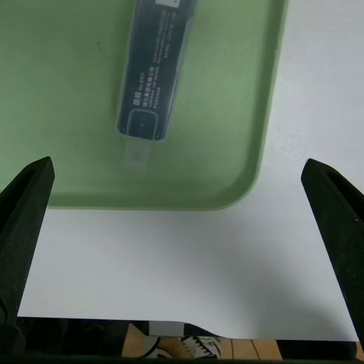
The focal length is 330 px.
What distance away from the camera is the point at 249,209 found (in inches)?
10.59

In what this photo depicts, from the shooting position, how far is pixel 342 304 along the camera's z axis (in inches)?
12.78

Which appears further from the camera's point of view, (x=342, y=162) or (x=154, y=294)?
(x=154, y=294)

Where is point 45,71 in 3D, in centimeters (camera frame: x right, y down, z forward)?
(-9.0, -7.3, 20.8)

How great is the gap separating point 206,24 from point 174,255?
0.18 meters

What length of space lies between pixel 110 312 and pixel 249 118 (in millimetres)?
226

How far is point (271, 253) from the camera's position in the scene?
0.955ft

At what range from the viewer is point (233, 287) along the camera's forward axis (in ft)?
1.01

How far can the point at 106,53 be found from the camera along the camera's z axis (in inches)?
8.09

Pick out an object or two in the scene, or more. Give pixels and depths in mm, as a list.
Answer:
- grey case [155,75]: 199 mm

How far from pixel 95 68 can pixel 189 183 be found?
10.7 cm

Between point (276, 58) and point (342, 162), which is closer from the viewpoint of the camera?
point (276, 58)

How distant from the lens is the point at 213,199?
261mm

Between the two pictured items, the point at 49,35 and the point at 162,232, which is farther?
the point at 162,232

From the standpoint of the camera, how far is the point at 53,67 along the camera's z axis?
0.21 meters

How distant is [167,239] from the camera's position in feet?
0.92

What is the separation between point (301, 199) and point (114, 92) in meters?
0.16

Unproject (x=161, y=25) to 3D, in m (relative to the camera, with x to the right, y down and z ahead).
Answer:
(-0.012, -0.089, 0.186)
